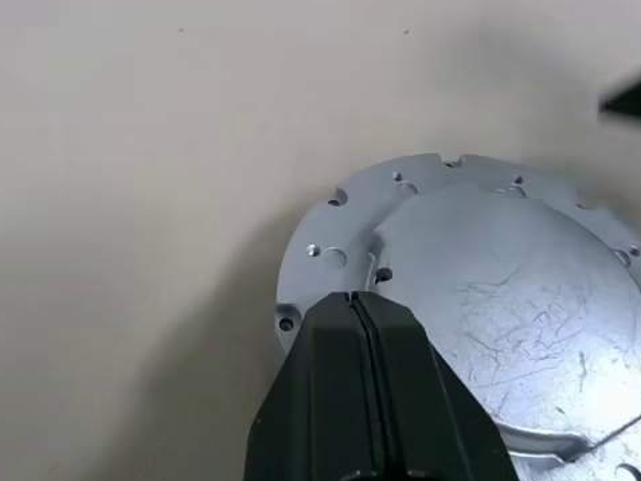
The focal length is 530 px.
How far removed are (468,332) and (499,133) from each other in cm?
11.0

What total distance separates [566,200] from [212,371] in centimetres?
9.5

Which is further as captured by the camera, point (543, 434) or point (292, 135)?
point (292, 135)

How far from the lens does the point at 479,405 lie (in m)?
0.065

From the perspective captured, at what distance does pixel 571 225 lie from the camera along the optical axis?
0.119 meters

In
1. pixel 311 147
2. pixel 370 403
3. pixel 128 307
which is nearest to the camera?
pixel 370 403

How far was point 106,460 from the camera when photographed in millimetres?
109

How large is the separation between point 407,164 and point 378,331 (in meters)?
0.074

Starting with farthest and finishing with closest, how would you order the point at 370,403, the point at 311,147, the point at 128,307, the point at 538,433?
the point at 311,147
the point at 128,307
the point at 538,433
the point at 370,403

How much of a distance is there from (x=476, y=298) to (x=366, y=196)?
0.037 m

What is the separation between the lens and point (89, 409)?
0.375 feet

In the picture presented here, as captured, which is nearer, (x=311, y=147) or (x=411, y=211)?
(x=411, y=211)

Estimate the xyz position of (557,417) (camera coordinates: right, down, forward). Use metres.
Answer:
(0.042, 0.032, 0.094)

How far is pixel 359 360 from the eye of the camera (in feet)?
0.222

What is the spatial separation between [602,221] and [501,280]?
0.126ft

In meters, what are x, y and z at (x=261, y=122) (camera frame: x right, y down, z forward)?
(-0.020, -0.039, 0.175)

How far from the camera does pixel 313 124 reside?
0.587ft

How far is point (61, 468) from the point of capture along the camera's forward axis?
10.6 centimetres

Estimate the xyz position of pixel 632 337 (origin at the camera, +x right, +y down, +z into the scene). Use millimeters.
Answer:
(62, 19, 105)

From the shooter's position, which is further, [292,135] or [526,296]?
[292,135]

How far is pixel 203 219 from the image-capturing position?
5.88 inches

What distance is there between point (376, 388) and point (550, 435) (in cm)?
4.7

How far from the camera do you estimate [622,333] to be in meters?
0.105
